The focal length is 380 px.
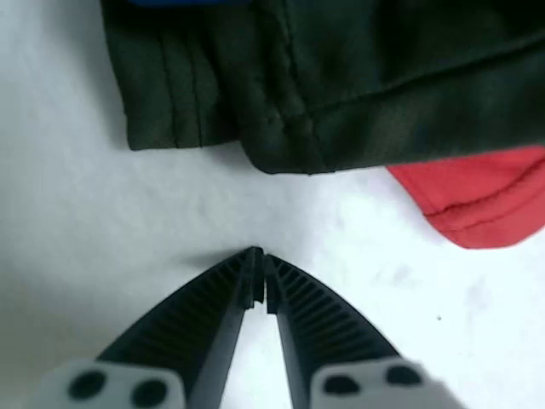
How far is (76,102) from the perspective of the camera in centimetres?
12.0

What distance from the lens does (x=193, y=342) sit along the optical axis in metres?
0.089

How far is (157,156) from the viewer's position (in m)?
0.129

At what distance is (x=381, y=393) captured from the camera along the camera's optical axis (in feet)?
0.236

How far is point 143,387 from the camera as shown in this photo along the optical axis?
73 millimetres

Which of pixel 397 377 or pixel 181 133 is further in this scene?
pixel 181 133

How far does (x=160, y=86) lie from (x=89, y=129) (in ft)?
0.102

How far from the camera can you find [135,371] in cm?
7.6

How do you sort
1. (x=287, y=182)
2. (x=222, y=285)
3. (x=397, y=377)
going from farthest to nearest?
1. (x=287, y=182)
2. (x=222, y=285)
3. (x=397, y=377)

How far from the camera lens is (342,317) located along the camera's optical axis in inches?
3.89

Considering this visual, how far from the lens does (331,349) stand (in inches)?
3.44

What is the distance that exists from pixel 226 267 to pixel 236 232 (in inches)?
0.88

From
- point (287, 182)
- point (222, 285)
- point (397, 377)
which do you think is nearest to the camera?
point (397, 377)

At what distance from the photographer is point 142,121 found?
0.114 m

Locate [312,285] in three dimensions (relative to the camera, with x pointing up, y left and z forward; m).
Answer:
(-0.024, -0.009, 0.113)

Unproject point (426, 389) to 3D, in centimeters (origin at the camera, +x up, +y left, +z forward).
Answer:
(-3.5, -2.7, 7.3)

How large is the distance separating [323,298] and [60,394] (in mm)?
64

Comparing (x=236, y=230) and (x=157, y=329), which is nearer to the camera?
(x=157, y=329)

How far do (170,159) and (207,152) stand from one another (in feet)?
0.041

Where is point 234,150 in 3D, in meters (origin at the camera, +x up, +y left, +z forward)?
(0.019, 0.016, 0.132)

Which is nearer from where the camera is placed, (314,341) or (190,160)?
(314,341)

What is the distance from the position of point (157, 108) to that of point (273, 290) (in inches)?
2.52

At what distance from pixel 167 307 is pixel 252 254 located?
0.039m
